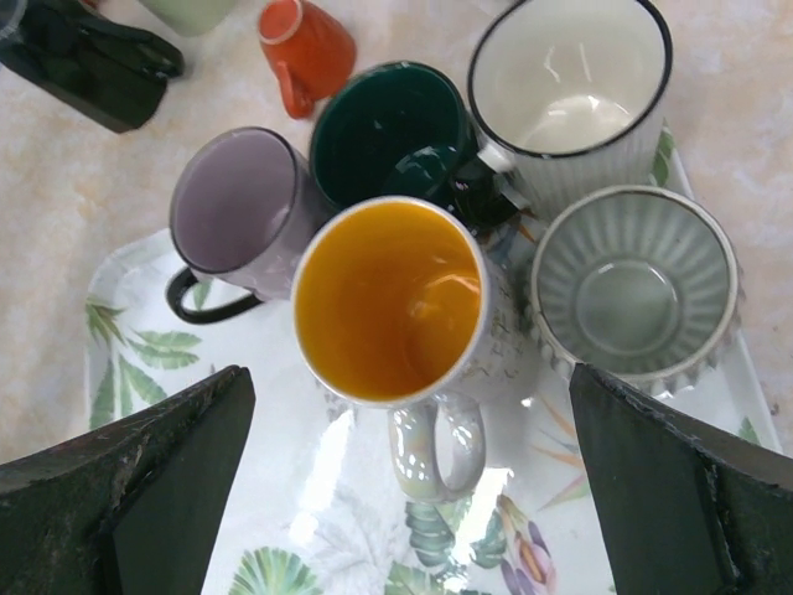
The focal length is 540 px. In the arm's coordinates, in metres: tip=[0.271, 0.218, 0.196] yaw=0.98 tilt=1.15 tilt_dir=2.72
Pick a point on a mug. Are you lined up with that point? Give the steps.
Mug: pixel (411, 343)
Where the gripper would land if lowered straight down: (523, 408)
Error right in the picture ≈ -0.065 m
Error up in the picture ≈ 0.039 m
Picture right, in the arm's axes = (cos(yaw), sin(yaw)) = (cos(0.98), sin(0.98)) = (0.557, 0.830)
Picture up, in the arm's axes = (-sin(yaw), cos(yaw)) = (-0.830, 0.557)
Move = error right × picture right + error up × picture up = -0.065 × (0.557, 0.830) + 0.039 × (-0.830, 0.557) = (-0.069, -0.032) m
New position = tip + move = (0.271, 0.218) + (-0.069, -0.032) = (0.202, 0.186) m
Length of the move = √((-0.069)² + (-0.032)²) = 0.076 m
Lined up (within 0.02 m)? 0.076 ≥ 0.02, so no
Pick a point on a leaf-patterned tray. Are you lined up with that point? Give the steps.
Leaf-patterned tray: pixel (325, 532)
Where the gripper would land if lowered straight down: (523, 408)
Error right in the picture ≈ -0.129 m
Error up in the picture ≈ -0.075 m
Picture right, in the arm's axes = (cos(yaw), sin(yaw)) = (cos(0.98), sin(0.98)) = (0.557, 0.830)
Picture up, in the arm's axes = (-sin(yaw), cos(yaw)) = (-0.830, 0.557)
Move = error right × picture right + error up × picture up = -0.129 × (0.557, 0.830) + (-0.075) × (-0.830, 0.557) = (-0.010, -0.149) m
New position = tip + move = (0.271, 0.218) + (-0.010, -0.149) = (0.261, 0.069) m
Length of the move = √((-0.010)² + (-0.149)²) = 0.149 m
Lined up (within 0.02 m)? 0.149 ≥ 0.02, so no
